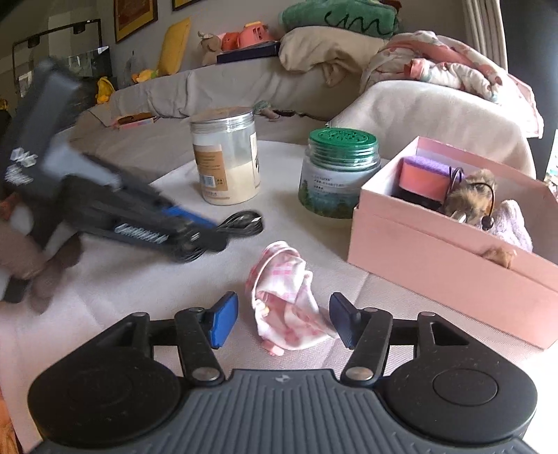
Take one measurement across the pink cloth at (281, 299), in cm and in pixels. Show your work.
Real span ~ 3.1 cm
Edges: (254, 311), (310, 288)
Span in the image = sqrt((310 - 254)**2 + (311 - 288)**2) = 61 px
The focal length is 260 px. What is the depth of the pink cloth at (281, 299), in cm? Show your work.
Depth = focal length * real span / span in the image = 260 * 3.1 / 61 = 13.2 cm
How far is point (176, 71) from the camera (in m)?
1.302
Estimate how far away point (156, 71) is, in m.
1.430
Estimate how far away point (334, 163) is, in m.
0.217
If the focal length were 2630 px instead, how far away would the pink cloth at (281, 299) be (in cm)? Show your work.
Depth = focal length * real span / span in the image = 2630 * 3.1 / 61 = 133.7 cm
